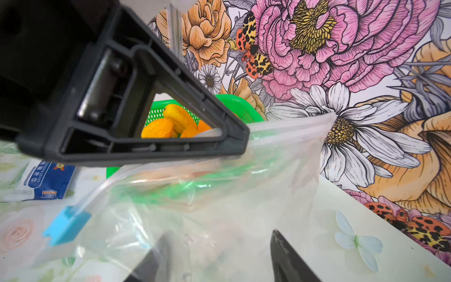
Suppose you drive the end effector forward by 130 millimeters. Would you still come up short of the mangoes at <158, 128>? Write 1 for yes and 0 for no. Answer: 1
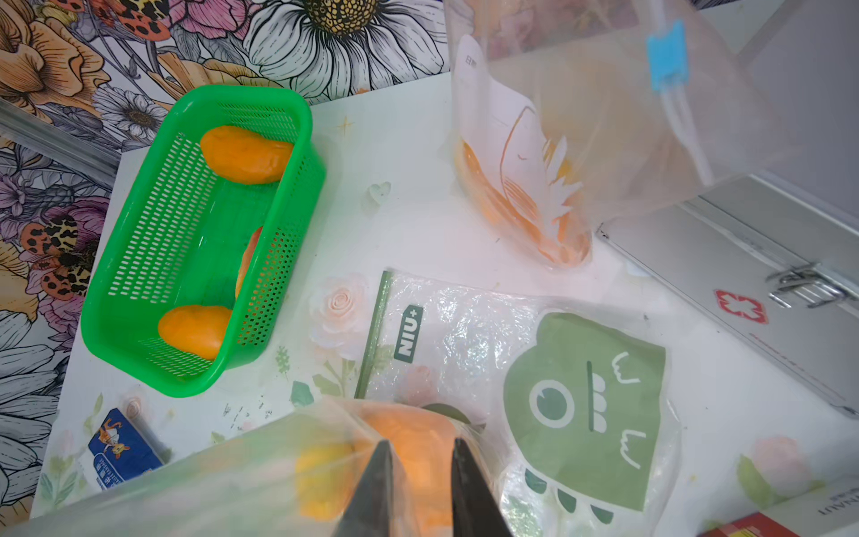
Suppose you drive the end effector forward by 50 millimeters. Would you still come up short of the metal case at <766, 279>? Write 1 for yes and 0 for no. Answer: 1
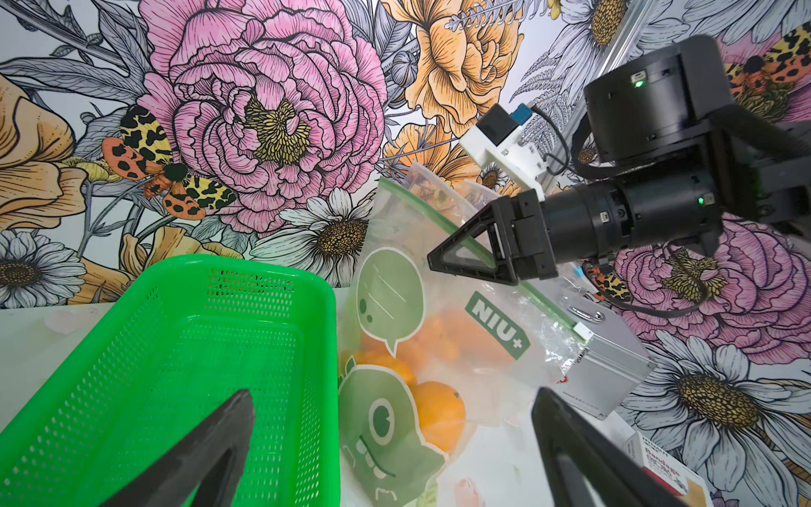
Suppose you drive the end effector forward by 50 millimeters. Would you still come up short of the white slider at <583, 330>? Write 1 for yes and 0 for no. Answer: 1
